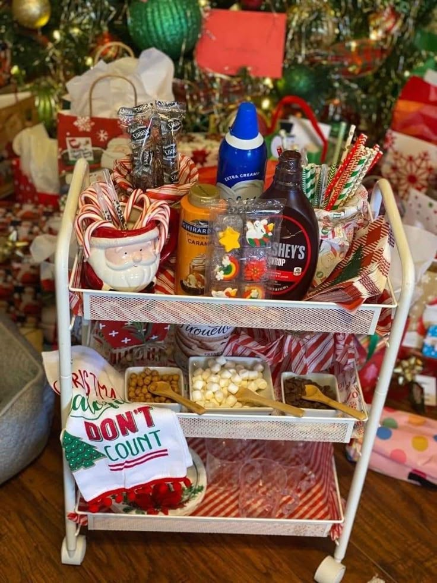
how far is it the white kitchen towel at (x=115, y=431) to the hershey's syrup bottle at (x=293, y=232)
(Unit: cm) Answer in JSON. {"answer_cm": 40}
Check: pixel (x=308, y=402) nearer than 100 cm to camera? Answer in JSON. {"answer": false}
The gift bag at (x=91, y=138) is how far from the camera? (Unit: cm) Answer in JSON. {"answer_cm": 203}
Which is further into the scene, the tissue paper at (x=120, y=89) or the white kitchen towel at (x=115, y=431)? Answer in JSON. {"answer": "tissue paper"}
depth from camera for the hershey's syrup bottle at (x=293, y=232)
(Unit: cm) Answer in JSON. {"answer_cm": 155}
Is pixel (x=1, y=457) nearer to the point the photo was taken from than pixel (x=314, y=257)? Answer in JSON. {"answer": false}
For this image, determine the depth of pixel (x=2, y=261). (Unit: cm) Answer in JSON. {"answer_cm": 218}
